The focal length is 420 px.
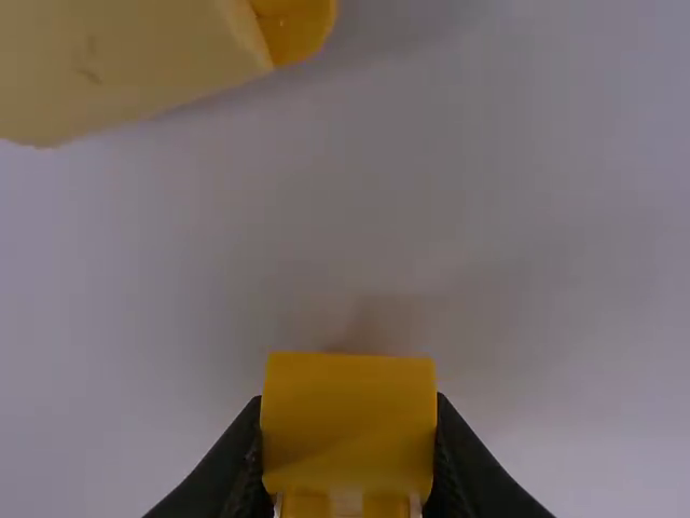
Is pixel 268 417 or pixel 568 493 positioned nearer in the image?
pixel 268 417

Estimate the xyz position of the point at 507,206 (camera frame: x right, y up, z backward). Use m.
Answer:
(0.032, 0.011, -0.083)

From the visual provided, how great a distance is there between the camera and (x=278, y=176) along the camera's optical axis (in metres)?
0.08

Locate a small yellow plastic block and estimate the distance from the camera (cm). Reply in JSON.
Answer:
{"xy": [349, 416], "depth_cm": 7.7}

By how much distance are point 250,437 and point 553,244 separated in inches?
2.77

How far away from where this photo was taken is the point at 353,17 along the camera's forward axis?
0.07 meters

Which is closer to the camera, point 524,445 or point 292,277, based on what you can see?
point 292,277

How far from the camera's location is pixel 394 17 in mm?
67

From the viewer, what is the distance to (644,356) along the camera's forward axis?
0.10m

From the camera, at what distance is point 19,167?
0.08 metres

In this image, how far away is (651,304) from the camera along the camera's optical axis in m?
0.10

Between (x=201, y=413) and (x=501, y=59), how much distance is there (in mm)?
111

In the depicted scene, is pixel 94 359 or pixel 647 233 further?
pixel 94 359

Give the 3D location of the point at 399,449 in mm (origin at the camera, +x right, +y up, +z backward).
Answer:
(9, -33, -75)

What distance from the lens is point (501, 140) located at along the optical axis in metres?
0.08

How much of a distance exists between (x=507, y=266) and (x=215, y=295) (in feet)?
0.21

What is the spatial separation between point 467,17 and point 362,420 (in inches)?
2.76

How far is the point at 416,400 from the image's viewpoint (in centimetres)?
7.7
